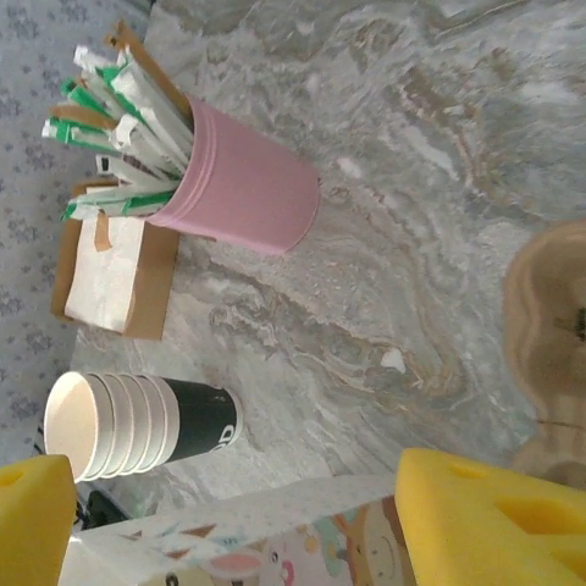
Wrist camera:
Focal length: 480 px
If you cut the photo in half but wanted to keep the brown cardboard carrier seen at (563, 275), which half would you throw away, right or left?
left
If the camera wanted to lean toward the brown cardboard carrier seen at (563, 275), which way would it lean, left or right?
right
